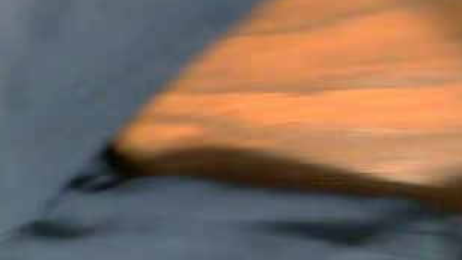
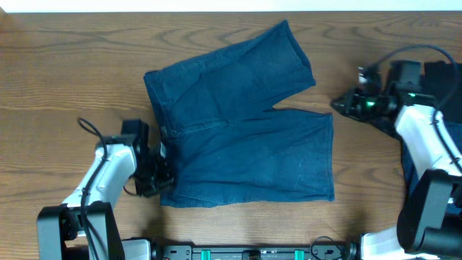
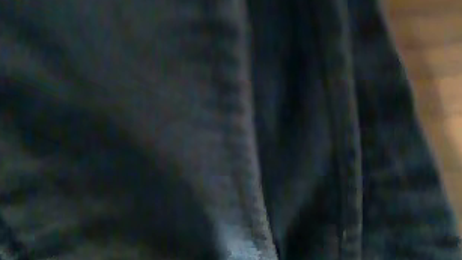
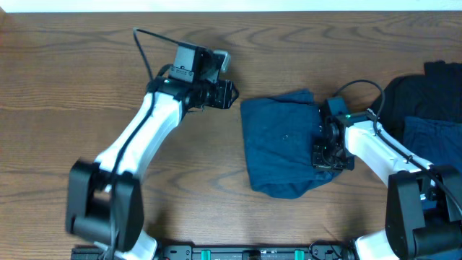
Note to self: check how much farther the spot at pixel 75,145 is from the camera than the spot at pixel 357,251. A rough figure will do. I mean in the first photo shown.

Measured from the camera, the spot at pixel 75,145 sits behind the spot at pixel 357,251 by 10 cm.

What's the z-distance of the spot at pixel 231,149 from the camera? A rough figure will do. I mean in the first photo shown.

The spot at pixel 231,149 appears at a camera distance of 22 cm.

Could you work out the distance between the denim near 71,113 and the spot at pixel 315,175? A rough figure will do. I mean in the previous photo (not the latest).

Measured in 3D, the distance from the denim near 71,113 to the spot at pixel 315,175 is 4 cm.

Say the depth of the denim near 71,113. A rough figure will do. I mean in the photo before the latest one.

The distance between the lens and the denim near 71,113 is 9 cm.

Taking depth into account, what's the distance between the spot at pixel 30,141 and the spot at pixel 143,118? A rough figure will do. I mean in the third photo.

The distance from the spot at pixel 30,141 to the spot at pixel 143,118 is 2 cm.

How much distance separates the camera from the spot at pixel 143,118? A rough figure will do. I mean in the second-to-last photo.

The camera is separated from the spot at pixel 143,118 by 9 cm.

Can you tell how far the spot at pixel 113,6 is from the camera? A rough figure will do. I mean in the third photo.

The spot at pixel 113,6 is at a depth of 8 cm.

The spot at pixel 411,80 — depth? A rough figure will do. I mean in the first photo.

The depth at the spot at pixel 411,80 is 17 cm.

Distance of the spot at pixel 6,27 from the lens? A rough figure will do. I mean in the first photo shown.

From the lens, the spot at pixel 6,27 is about 31 cm away.

